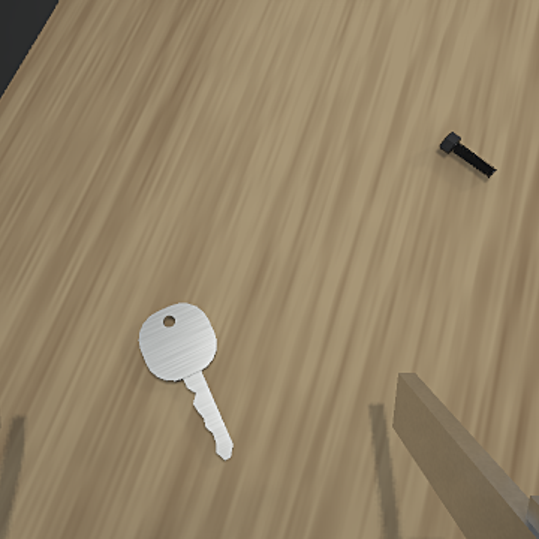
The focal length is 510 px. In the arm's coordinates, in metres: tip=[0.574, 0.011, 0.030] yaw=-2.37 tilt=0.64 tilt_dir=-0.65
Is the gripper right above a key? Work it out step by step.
Key: pixel (186, 360)
Where the gripper would land, going straight down: (206, 408)
Gap right in the image: about -0.007 m
Gap up in the image: about 0.015 m
Image right, in the arm's axes = (cos(yaw), sin(yaw)) = (cos(-2.37), sin(-2.37)) = (-0.717, -0.697)
Image up, in the arm's axes = (-sin(yaw), cos(yaw)) = (0.697, -0.717)
Move = gap right * image right + gap up * image up = -0.007 * (-0.717, -0.697) + 0.015 * (0.697, -0.717) = (0.015, -0.006) m
Goal = tip + move = (0.574, 0.011) + (0.015, -0.006) = (0.589, 0.005) m
Distance to move = sqrt(0.015^2 + (-0.006)^2) = 0.016 m
Lined up (within 0.02 m)? 0.016 < 0.02, so yes
